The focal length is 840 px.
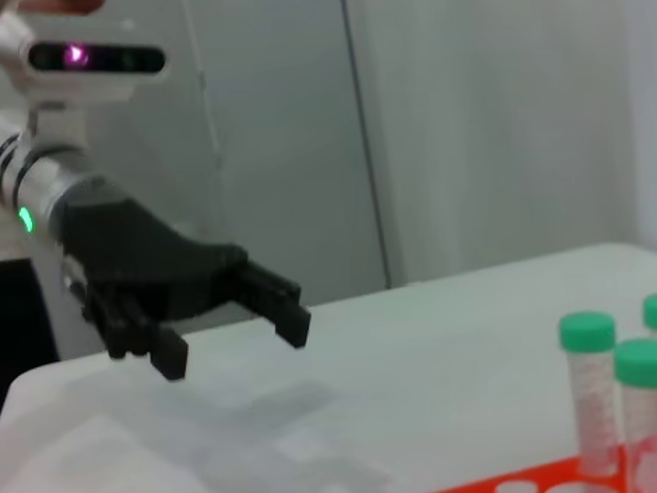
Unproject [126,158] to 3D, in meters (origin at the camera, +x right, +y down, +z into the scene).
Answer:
(-0.449, -0.196, 1.898)

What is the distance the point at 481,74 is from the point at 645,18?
47.1 cm

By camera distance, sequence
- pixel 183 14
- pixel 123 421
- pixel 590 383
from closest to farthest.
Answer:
pixel 590 383 → pixel 123 421 → pixel 183 14

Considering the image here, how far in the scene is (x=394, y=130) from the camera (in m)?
1.68

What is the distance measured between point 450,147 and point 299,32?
60.3 centimetres

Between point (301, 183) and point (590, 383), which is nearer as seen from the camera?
point (590, 383)

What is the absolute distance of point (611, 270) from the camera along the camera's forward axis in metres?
0.82

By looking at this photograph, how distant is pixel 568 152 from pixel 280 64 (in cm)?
96.0

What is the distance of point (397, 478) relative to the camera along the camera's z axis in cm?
49.1

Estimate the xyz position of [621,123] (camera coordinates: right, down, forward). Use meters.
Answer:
(0.319, -0.134, 0.926)

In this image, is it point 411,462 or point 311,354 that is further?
point 311,354

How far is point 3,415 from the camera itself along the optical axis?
25.93 inches

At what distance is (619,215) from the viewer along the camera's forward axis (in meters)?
0.96

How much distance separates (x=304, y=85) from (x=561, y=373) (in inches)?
53.91

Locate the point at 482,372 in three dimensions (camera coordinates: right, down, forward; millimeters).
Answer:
(114, 93, 622)

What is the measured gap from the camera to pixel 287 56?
186.5 cm

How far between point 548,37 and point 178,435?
2.305ft

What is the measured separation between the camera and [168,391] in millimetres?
662

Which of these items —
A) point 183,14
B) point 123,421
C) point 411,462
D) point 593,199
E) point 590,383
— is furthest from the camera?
point 183,14

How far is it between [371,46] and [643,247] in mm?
968

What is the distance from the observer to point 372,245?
1958mm

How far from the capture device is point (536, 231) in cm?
116.0

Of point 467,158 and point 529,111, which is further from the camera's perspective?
point 467,158
